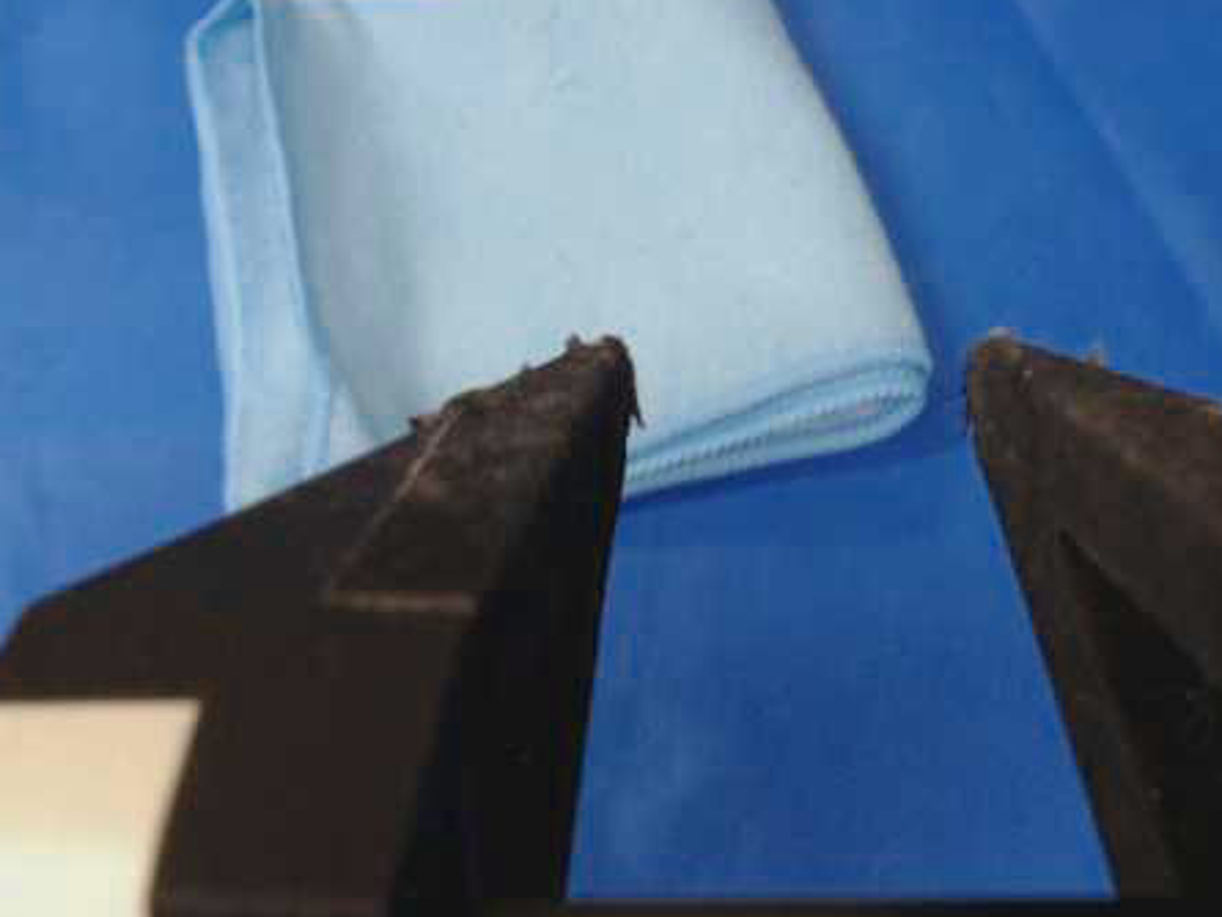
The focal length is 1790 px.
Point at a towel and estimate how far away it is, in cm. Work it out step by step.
Location: (470, 171)
Edge pixels: (212, 265), (861, 183)
Span in the image = √((861 − 212)² + (265 − 183)²) = 654 px
True span ≈ 14.4 cm
Depth = focal length × true span ÷ span in the image = 1790 × 14.4 ÷ 654 = 39.4 cm
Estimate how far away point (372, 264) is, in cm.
38.0
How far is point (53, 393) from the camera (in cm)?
38.3
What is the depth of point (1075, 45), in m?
0.447
